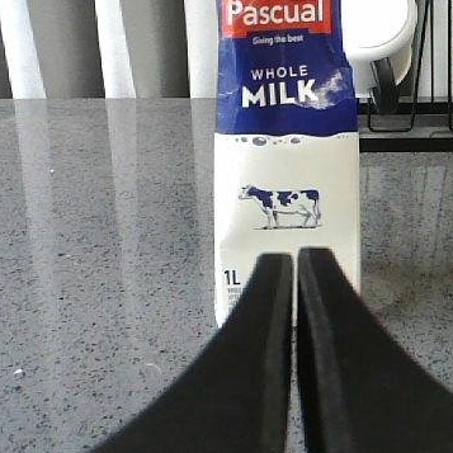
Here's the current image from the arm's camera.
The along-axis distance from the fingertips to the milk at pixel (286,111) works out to 16.9 cm.
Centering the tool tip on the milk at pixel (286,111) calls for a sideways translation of 0.7 cm left.
